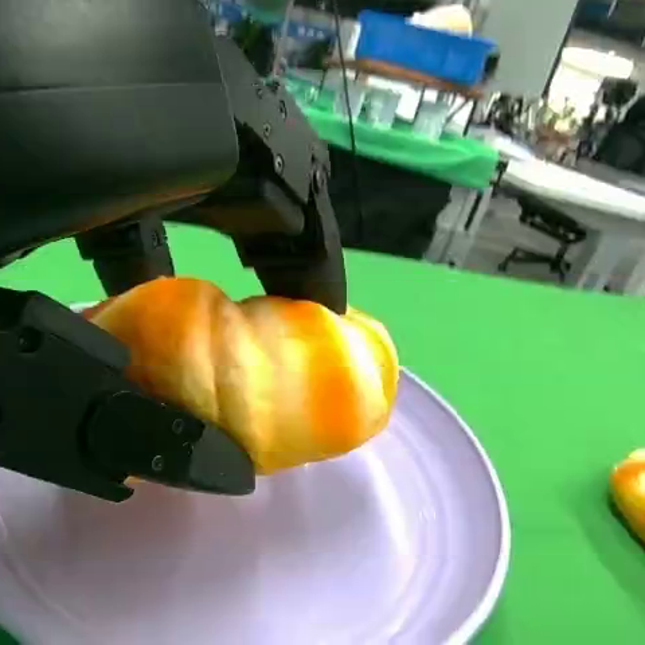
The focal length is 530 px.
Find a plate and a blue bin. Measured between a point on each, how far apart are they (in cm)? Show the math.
Plate: pixel (374, 544), depth: about 17.6 cm
Blue bin: pixel (449, 57), depth: about 90.2 cm
Offset across the image: about 61.5 cm
Depth offset = 90.2 - 17.6 = 72.6 cm
Total distance = sqrt(offset across the image^2 + depth offset^2) = sqrt(61.5^2 + 72.6^2) = 95.1 cm
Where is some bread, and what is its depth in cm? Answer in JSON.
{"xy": [297, 376], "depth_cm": 13.1}
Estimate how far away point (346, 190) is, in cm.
90.4
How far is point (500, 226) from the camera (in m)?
3.983
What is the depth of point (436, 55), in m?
0.906
